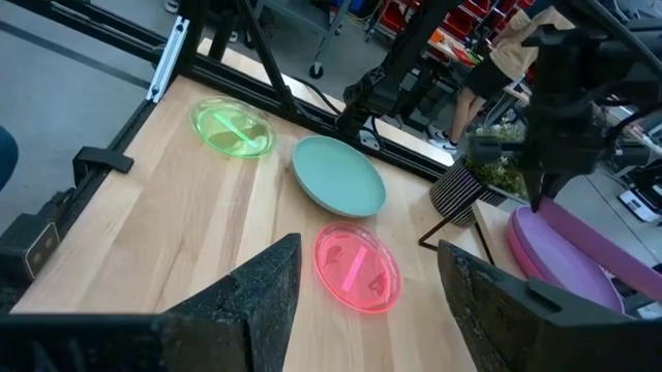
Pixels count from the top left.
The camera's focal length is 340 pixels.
Prompt: quick one: does the lime-green plate at (233, 127) move right or left to get to the pink plate at (355, 262)? Return JSON.
Response: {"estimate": "right"}

Prompt: When the teal plate at (338, 177) is moved to the lime-green plate at (233, 127), does it go right or left in the photo? Return JSON.
Response: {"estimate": "left"}

Prompt: From what you can see, is the pink plate at (355, 262) too wide to fit between fingers opened to 8 cm? Return JSON.
Response: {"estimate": true}

Prompt: On screen, is the pink plate at (355, 262) positioned down or up compared with the teal plate at (338, 177)? Return JSON.
Response: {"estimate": "down"}

